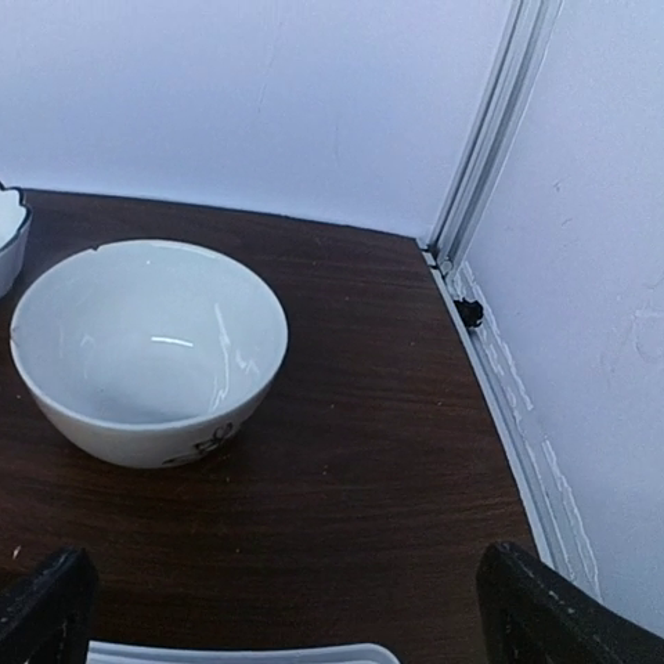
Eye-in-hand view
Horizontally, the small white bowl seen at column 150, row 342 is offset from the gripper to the left.
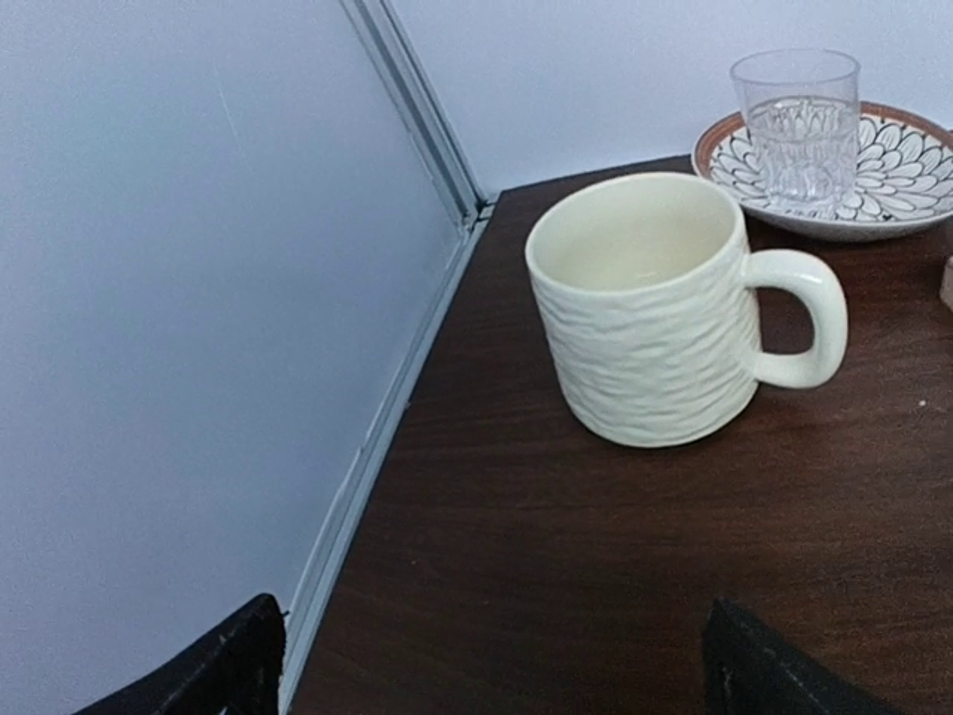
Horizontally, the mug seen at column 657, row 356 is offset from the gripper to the right.
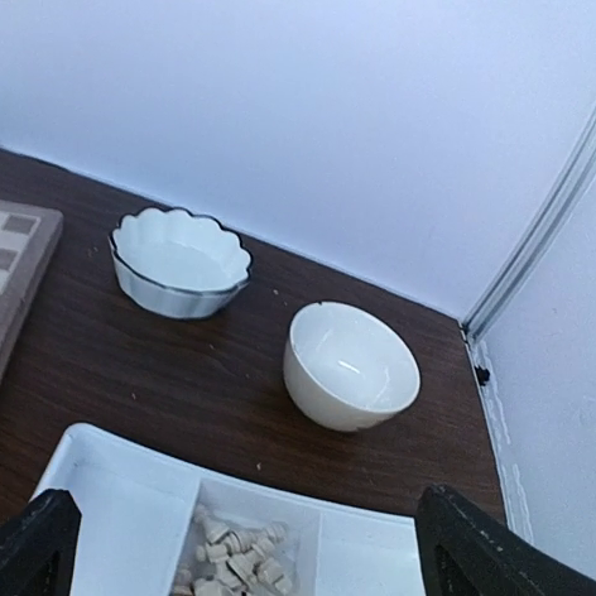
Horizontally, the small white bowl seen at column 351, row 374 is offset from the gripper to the right.
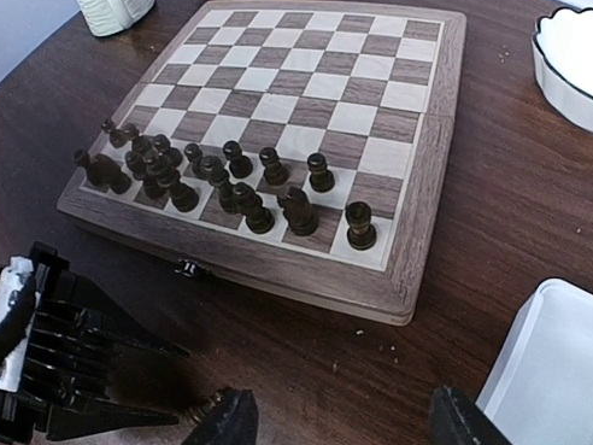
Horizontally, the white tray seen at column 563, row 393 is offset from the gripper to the right.
